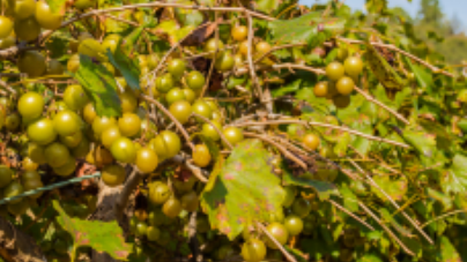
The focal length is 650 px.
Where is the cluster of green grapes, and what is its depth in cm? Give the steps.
Location: (340, 79)
Opposite edges: (331, 98), (351, 55)
Size in pixels = √((351 - 331)² + (98 - 55)²) = 47 px
Real size ≈ 5.0 cm
Depth = focal length · real size / size in pixels = 650 · 5.0 / 47 = 69.1 cm
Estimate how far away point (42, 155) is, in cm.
50.5
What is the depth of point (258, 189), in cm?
54.6
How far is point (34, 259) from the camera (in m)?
0.616
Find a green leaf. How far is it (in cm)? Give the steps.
Location: (243, 189)
Opposite edges: (222, 232), (262, 146)
Size in pixels = √((262 - 222)² + (232 - 146)²) = 95 px
Real size ≈ 8.0 cm
Depth = focal length · real size / size in pixels = 650 · 8.0 / 95 = 54.7 cm
